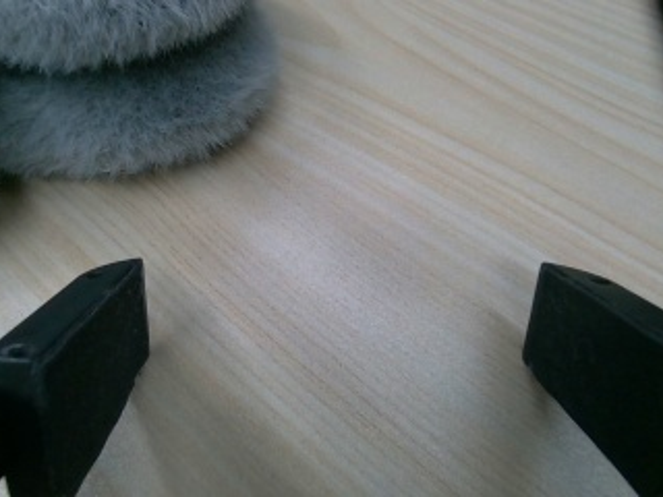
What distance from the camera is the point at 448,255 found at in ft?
0.385

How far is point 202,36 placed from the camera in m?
0.106

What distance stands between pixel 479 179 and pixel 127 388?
0.103 metres

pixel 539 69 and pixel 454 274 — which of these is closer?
pixel 454 274

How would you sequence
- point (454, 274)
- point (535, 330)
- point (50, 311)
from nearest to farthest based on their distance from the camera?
1. point (50, 311)
2. point (535, 330)
3. point (454, 274)

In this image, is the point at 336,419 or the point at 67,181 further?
the point at 67,181

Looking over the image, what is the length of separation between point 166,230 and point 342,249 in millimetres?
46

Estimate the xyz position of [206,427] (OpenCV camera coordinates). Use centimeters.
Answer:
(-2.6, 3.8, 9.3)

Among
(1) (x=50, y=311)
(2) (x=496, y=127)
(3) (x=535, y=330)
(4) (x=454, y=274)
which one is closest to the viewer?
(1) (x=50, y=311)

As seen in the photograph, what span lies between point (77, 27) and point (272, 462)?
97 mm

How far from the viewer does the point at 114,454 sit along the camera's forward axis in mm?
89

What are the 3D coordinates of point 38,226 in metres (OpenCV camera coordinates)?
(-0.076, -0.006, 0.110)

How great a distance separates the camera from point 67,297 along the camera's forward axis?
64 mm

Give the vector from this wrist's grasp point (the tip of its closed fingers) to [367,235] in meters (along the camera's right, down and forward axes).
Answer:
(0.010, -0.010, 0.005)

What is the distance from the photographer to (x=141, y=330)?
82 mm

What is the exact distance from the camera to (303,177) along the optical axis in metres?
0.125

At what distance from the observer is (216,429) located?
9.3 centimetres

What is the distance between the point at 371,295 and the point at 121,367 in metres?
0.060

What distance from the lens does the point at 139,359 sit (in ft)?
0.296

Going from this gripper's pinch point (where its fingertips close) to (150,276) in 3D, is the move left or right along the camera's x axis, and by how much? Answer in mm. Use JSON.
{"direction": "left", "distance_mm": 43}

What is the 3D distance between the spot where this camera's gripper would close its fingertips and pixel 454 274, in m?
0.032

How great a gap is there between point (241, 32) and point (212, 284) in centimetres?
7.1

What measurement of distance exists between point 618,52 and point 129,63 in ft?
0.511

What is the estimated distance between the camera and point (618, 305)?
74 millimetres

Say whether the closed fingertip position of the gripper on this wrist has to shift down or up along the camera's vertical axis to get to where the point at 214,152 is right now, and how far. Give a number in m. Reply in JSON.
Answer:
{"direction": "up", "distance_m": 0.034}

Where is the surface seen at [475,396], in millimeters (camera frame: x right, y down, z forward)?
(31, 32, 101)

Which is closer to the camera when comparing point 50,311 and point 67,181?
point 50,311
